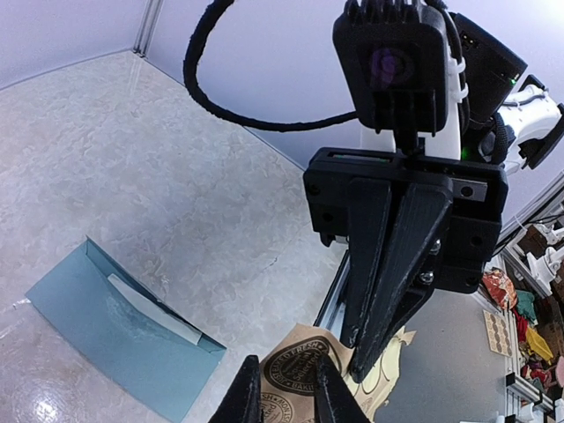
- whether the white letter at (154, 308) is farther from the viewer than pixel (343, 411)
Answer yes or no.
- yes
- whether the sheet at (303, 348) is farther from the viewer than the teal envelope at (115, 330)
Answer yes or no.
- no
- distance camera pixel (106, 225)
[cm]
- Somewhere near 36.4 cm.
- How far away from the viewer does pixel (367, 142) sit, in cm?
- It's roughly 14.8 cm from the lens.
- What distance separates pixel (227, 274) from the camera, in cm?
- The camera is 40.9 cm from pixel (227, 274).
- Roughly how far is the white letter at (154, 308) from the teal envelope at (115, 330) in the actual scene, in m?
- Around 0.055 m, point to point.
